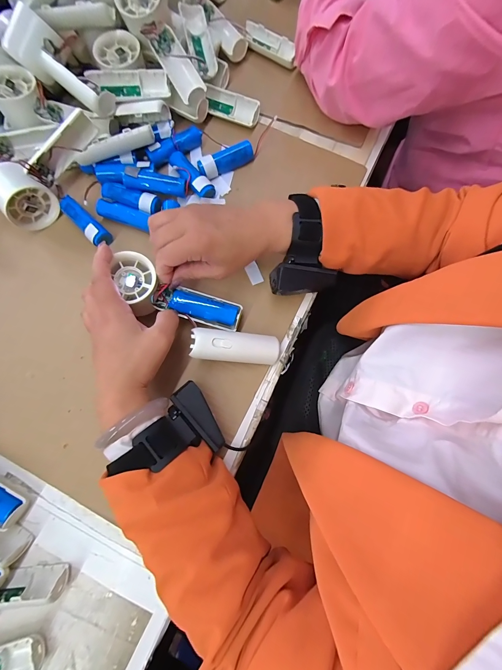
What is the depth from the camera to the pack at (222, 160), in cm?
37.5
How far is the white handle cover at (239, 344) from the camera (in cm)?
31.1
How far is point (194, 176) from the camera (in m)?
0.360
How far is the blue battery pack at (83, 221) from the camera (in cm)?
35.9
